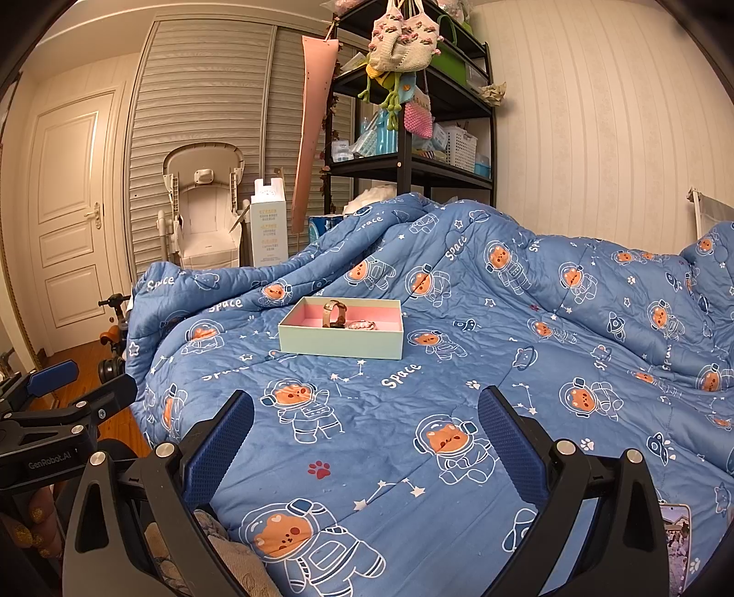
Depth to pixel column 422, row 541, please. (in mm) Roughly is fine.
159

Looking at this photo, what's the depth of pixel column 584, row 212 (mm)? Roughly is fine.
1006

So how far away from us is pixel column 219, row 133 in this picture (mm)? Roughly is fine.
1257

